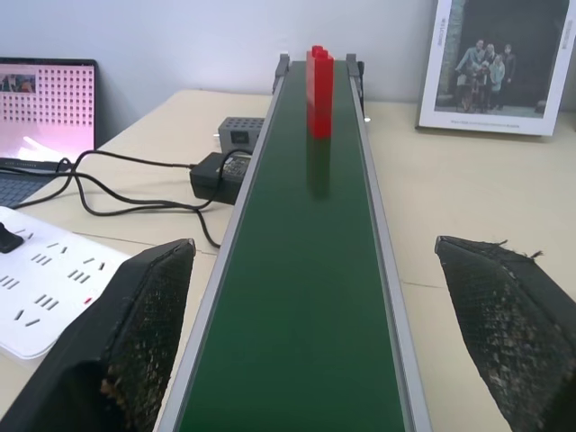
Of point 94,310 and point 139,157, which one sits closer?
point 94,310

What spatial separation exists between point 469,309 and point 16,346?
10.48 inches

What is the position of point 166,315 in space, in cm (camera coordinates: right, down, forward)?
(-2.6, 2.2, 7.8)

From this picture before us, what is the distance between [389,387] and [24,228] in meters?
0.345

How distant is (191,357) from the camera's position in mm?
145

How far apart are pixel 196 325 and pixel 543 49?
21.52 inches

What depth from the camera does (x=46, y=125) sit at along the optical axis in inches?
29.69

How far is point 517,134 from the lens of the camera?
498 mm

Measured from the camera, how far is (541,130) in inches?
18.48

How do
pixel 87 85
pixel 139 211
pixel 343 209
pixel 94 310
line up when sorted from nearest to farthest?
pixel 94 310 → pixel 343 209 → pixel 139 211 → pixel 87 85

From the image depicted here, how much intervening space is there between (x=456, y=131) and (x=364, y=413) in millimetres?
484

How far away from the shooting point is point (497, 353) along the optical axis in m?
0.074

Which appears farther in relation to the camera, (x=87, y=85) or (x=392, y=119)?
(x=87, y=85)

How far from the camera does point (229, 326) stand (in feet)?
0.517

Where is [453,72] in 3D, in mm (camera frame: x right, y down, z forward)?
(228, -198, 485)

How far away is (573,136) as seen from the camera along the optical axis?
0.491 m

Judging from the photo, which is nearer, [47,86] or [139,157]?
[139,157]

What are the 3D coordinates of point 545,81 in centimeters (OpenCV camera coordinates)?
(34.0, -17.7, 46.2)

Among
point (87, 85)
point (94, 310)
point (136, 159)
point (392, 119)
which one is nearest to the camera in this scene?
point (94, 310)

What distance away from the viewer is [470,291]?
85mm

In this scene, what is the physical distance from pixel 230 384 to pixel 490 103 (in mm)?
505

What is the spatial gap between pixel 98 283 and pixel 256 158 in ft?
0.497

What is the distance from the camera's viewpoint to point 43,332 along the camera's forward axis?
23.3 cm
